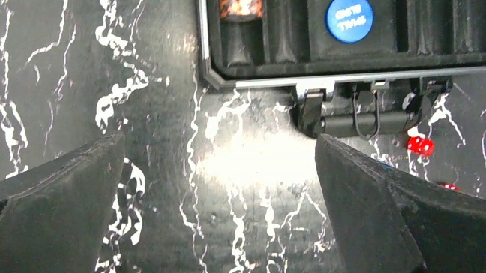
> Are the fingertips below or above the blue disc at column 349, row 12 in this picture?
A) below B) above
A
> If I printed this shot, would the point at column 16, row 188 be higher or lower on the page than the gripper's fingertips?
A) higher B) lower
B
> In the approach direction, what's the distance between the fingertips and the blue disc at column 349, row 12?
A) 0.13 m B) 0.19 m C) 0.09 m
B
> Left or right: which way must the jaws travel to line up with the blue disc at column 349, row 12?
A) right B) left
A
